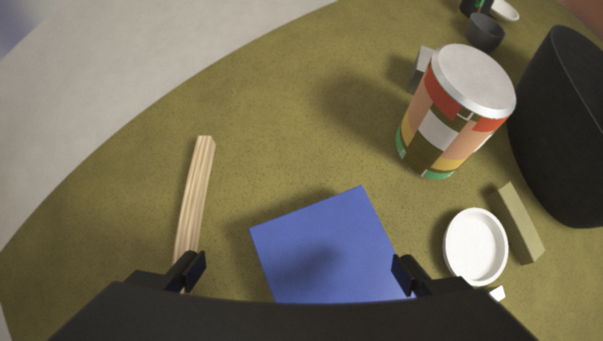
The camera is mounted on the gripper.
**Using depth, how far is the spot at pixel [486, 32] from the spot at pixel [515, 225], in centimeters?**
Around 28.0cm.

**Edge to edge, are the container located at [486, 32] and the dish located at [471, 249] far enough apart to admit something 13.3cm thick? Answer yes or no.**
Yes.

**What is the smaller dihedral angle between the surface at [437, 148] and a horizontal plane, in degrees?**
Around 90 degrees.

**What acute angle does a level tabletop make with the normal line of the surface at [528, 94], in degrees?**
Around 5 degrees.

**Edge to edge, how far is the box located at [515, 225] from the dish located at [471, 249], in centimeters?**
Around 1.3cm.

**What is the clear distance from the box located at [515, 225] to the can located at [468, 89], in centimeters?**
Around 4.4cm.

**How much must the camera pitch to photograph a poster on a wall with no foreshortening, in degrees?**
Around 65 degrees.

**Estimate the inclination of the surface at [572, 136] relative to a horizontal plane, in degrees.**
Around 89 degrees.

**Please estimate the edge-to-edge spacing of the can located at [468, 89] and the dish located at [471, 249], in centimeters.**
Around 3.7cm.

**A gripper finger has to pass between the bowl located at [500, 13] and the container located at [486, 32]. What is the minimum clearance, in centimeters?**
Around 7.8cm.

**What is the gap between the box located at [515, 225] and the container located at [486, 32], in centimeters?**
Around 23.2cm.

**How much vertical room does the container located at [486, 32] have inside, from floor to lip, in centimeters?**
Around 3.5cm.

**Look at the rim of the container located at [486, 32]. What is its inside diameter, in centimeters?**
Around 6.0cm.

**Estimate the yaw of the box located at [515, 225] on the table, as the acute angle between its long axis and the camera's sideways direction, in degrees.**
Around 67 degrees.

